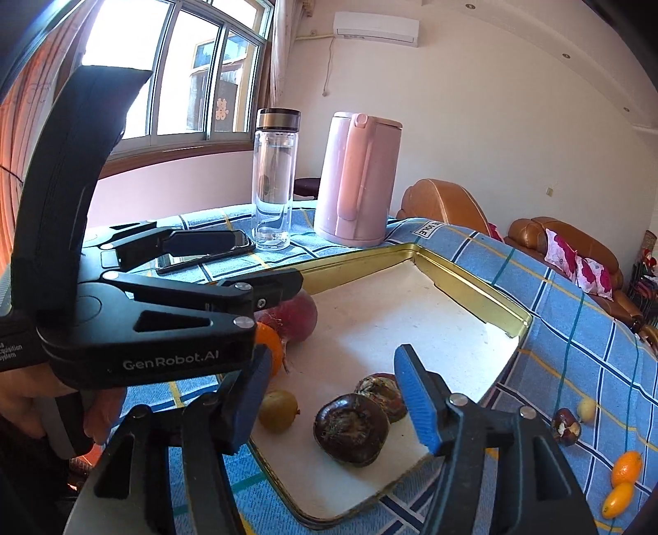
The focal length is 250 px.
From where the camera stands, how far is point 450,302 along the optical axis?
30.0cm

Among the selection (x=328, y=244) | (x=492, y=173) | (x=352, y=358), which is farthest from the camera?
(x=492, y=173)

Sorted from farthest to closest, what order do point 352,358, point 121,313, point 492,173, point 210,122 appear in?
point 492,173
point 210,122
point 352,358
point 121,313

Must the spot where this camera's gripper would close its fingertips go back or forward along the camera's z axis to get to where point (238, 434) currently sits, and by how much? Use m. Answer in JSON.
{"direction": "back", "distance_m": 0.063}

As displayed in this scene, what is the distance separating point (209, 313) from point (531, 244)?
2603 millimetres

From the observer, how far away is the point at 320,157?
2.313 m

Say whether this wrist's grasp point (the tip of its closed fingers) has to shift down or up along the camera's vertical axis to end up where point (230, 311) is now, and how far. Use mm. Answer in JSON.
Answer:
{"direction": "up", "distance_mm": 26}

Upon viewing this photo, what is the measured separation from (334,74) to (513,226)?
2.348 m

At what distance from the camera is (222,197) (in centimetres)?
156.0

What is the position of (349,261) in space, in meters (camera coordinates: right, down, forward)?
(0.020, -0.025, 0.287)

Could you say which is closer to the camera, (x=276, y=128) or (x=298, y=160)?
(x=276, y=128)

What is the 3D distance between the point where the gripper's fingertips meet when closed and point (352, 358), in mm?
86

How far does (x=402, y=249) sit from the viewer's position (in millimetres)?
333

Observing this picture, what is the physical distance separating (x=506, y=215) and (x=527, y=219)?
0.240 metres

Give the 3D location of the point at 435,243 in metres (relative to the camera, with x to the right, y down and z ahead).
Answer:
(0.177, -0.068, 0.406)

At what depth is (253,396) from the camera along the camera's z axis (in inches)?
3.42

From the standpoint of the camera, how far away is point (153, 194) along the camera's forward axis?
1046 millimetres

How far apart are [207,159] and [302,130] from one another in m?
1.256

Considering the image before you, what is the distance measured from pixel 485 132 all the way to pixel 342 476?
8.995 ft

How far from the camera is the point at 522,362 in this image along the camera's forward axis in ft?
0.716

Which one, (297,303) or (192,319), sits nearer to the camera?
(192,319)

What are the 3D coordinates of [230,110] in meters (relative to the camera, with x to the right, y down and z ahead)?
(-0.849, -1.448, 1.620)

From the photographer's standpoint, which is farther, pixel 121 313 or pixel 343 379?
pixel 343 379

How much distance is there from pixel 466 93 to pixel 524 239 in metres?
1.524

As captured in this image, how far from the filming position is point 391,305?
282 mm

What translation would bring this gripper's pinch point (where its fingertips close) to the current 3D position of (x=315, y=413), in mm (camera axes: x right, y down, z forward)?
(-13, 53, 29)

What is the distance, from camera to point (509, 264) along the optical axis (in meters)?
0.342
